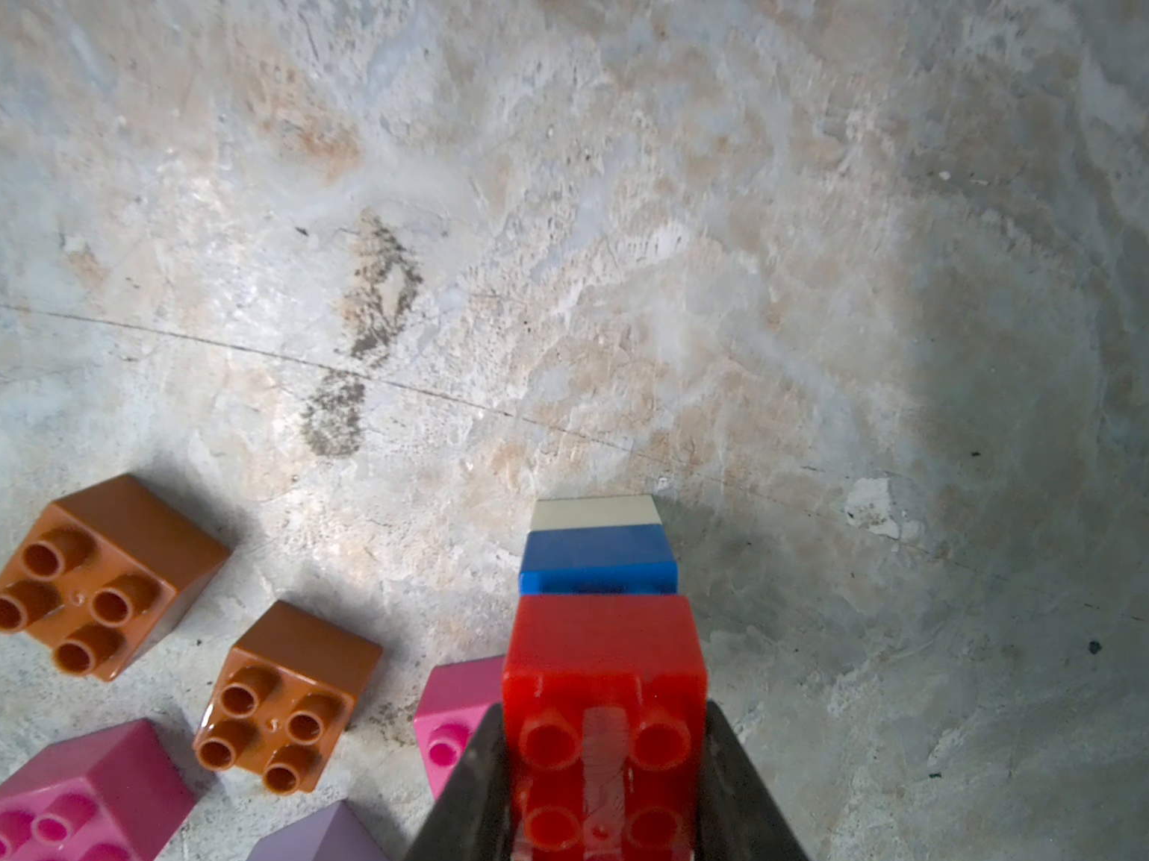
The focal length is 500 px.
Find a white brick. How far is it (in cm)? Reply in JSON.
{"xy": [596, 512], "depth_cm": 12.5}
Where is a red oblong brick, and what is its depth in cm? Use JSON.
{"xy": [605, 666], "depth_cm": 7.5}
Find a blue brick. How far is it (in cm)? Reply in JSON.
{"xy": [596, 558], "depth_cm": 10.4}
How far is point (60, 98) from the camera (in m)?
0.107
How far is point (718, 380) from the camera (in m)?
0.128
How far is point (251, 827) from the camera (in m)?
0.156
